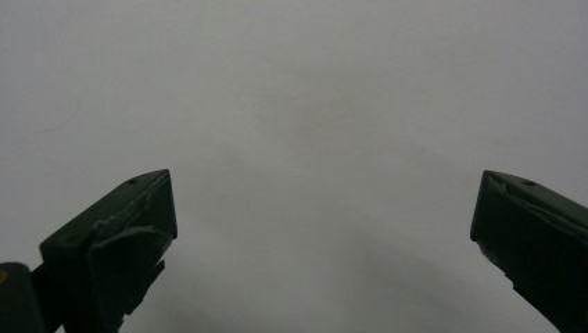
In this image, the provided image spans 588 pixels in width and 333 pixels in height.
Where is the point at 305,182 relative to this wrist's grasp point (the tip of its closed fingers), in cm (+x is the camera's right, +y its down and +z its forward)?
(-0.2, 0.0, 4.4)

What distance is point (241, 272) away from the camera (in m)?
0.142

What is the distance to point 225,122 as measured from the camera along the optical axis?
17.5 centimetres

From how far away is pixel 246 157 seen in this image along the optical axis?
165 mm

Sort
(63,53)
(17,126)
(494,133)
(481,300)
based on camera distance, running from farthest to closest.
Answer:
1. (63,53)
2. (17,126)
3. (494,133)
4. (481,300)

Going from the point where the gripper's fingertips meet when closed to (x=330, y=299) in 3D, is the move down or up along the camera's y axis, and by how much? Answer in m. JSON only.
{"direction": "down", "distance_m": 0.051}

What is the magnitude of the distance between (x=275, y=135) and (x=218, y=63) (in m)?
0.067

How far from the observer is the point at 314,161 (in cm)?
16.1

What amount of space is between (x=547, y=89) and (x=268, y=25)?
0.559 feet

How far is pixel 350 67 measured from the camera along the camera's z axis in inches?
7.20

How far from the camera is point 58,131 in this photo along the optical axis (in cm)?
18.4

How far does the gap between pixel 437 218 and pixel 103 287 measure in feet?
0.446

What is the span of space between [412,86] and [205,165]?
0.413 feet

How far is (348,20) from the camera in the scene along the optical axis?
0.198 meters

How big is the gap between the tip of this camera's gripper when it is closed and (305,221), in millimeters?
41

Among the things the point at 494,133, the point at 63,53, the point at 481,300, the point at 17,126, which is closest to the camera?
the point at 481,300

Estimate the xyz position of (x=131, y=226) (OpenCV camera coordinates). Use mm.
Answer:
(-37, 14, 69)

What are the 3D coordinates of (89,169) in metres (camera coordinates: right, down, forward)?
(-0.116, 0.002, 0.171)

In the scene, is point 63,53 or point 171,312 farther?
point 63,53

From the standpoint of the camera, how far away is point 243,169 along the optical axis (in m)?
0.162

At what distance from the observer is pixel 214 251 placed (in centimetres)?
14.7

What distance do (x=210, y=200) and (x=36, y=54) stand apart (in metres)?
0.181

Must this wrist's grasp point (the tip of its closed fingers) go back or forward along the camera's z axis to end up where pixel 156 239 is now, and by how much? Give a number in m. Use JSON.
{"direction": "back", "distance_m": 0.036}

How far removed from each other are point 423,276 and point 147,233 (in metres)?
0.117

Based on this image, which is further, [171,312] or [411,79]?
[411,79]

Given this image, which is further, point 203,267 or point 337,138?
point 337,138

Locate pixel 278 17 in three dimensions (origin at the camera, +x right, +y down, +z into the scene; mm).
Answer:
(-10, -103, 205)
